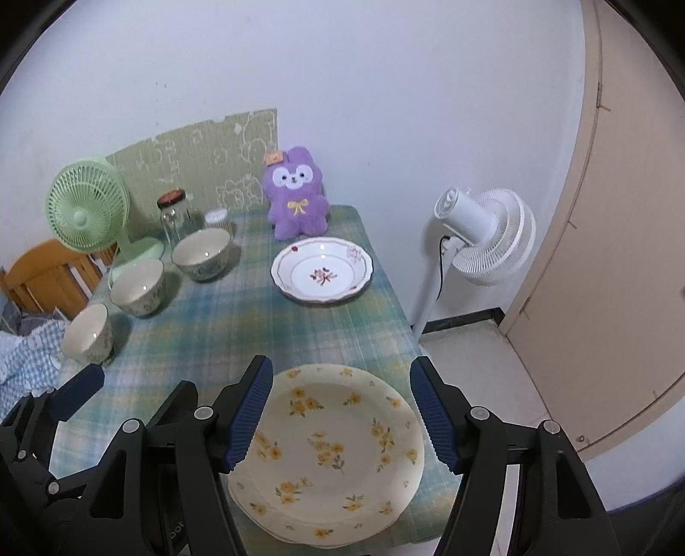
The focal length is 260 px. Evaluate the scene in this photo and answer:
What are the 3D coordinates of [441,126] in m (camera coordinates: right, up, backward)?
(0.272, 0.452, -0.574)

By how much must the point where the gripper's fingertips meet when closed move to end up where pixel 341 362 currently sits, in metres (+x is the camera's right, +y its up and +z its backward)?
(-0.001, -0.058, -0.222)

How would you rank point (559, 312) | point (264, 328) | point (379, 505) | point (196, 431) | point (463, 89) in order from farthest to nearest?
point (559, 312) → point (463, 89) → point (264, 328) → point (379, 505) → point (196, 431)

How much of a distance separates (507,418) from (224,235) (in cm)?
127.0

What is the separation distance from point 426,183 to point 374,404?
2.135ft

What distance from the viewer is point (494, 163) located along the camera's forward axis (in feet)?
2.192

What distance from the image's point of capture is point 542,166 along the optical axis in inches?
26.92

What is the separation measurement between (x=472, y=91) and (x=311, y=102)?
1.463 ft

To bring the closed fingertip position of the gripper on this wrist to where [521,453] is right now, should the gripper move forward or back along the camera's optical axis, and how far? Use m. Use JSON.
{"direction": "back", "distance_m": 0.070}

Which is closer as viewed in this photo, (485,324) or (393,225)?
(393,225)

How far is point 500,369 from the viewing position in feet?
3.595

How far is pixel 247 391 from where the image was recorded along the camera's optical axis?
0.088 meters

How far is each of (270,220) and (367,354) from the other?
37.2cm

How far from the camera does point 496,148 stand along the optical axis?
2.072 feet

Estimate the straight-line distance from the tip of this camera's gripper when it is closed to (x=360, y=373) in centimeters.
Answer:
17.4

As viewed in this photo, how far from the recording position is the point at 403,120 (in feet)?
1.826

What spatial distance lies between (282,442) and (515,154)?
3.236 ft

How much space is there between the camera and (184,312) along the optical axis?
1.358 feet

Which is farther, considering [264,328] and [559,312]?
[559,312]

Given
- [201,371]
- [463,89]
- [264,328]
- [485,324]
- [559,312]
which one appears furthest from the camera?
[485,324]

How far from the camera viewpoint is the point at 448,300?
1.120 metres

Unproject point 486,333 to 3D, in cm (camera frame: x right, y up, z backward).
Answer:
(78.1, -21.6, -125.6)

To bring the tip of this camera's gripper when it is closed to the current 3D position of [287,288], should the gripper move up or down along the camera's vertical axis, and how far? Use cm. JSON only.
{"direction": "up", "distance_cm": 4.3}

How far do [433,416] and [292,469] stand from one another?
0.728ft

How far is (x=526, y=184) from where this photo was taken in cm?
73.5

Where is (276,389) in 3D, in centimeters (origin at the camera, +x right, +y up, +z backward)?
(-7.2, -11.0, -27.9)

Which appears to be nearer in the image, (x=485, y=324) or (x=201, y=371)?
(x=201, y=371)
